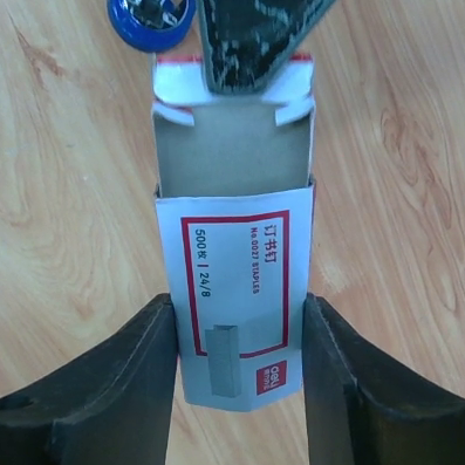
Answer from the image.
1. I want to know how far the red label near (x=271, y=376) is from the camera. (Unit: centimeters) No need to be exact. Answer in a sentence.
From the lens, the red label near (x=271, y=376) is about 15 cm away.
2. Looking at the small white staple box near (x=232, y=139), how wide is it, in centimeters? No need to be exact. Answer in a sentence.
From the image, the width of the small white staple box near (x=232, y=139) is estimated at 4 cm.
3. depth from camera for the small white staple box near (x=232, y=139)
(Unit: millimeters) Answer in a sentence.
Measured from the camera, the small white staple box near (x=232, y=139) is 114 mm away.
